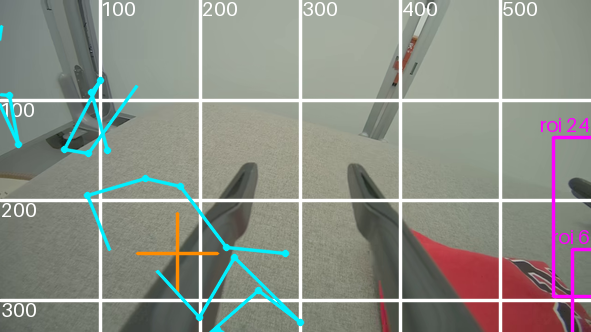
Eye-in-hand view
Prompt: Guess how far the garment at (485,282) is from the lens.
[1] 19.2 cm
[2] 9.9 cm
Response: 1

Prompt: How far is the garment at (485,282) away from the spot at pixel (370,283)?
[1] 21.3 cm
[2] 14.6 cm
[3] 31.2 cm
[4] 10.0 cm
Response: 4

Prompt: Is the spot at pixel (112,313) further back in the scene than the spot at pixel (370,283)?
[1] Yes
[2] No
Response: 2

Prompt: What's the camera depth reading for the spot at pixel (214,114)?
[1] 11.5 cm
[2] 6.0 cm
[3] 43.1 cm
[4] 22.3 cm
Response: 3

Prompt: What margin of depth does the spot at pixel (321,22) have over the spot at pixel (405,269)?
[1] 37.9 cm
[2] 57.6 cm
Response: 2

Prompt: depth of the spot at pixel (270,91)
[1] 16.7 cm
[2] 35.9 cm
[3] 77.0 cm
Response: 3

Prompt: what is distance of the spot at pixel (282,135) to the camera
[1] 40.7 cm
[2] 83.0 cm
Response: 1

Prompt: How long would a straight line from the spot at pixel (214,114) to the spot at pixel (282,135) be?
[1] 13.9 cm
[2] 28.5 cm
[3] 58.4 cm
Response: 1

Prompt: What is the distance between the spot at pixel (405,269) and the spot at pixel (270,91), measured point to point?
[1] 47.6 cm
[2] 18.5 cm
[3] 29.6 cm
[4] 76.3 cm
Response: 4

